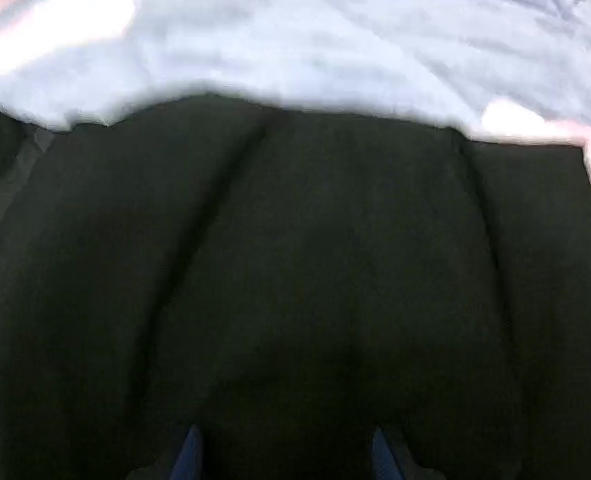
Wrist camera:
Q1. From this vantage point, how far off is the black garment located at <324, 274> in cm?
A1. 12.6 centimeters.

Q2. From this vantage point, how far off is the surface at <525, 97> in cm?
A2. 27.9 centimeters.

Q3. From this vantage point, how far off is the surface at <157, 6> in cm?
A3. 36.6 centimeters.

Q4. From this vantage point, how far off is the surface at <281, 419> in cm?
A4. 10.3 centimeters.

